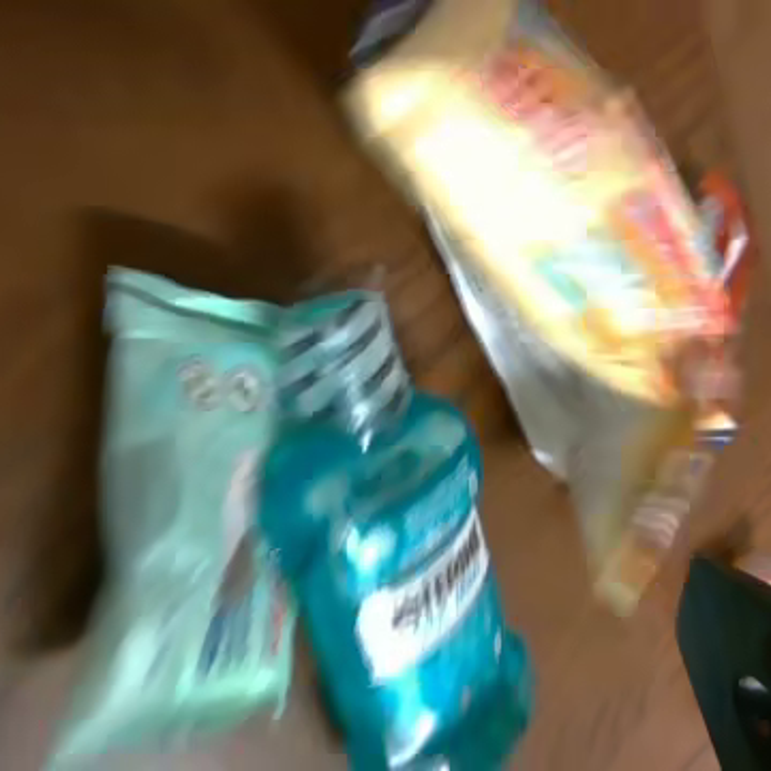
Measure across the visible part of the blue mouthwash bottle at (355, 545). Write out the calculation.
Real size ~ 6.3 cm
Edges: (279, 563), (475, 517)
Apparent size = sqrt((475 - 279)**2 + (563 - 517)**2) = 201 px
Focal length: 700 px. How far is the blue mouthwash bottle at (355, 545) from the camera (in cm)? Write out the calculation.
Depth = focal length * real size / apparent size = 700 * 6.3 / 201 = 21.9 cm
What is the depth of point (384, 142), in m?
0.160
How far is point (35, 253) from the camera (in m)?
0.179
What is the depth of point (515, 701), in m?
0.236
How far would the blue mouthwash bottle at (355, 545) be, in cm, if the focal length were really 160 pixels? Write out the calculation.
Depth = focal length * real size / apparent size = 160 * 6.3 / 201 = 5.0 cm
